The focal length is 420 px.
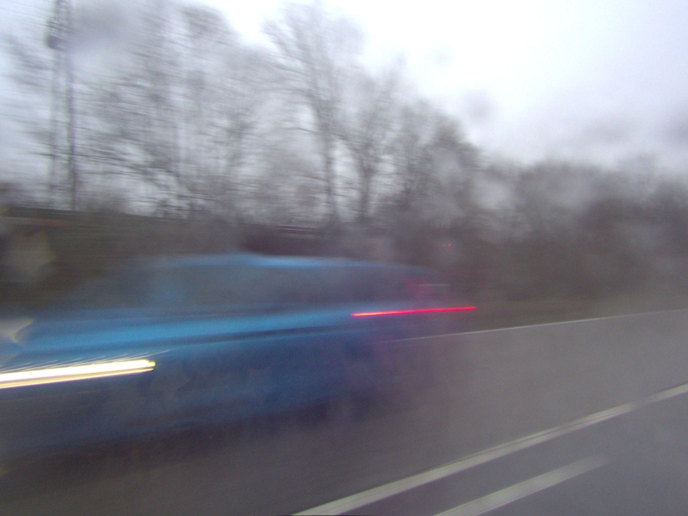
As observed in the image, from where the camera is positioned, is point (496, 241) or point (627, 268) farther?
point (627, 268)

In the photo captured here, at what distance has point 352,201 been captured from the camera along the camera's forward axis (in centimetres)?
2070

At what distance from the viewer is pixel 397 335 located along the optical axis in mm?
4192

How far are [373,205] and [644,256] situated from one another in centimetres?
1763

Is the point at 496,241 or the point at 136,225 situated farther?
the point at 496,241

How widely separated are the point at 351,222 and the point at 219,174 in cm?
592

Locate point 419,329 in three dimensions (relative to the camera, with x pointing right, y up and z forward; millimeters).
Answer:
(758, -700, 4340)

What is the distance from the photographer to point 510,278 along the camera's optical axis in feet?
57.0

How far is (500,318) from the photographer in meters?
11.1

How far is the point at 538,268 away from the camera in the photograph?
20.9m

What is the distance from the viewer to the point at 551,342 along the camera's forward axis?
26.1ft

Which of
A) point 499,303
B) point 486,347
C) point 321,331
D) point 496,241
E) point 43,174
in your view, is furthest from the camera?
point 496,241

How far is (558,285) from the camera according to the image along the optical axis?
20.4 metres

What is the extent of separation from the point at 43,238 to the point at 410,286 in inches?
372

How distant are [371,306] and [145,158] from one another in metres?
16.9

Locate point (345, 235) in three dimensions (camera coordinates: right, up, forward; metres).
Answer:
(0.03, 0.78, 15.62)

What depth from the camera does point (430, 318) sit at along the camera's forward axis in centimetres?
446

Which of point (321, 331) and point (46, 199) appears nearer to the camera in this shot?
point (321, 331)

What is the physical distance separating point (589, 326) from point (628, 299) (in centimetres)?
896

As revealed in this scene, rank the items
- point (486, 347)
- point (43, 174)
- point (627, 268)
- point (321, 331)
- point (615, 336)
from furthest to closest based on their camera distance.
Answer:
1. point (627, 268)
2. point (43, 174)
3. point (615, 336)
4. point (486, 347)
5. point (321, 331)

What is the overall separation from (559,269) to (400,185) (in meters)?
9.20

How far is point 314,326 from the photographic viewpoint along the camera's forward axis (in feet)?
12.1

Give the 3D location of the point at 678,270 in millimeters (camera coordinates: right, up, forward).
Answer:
(22075, -808, 28885)
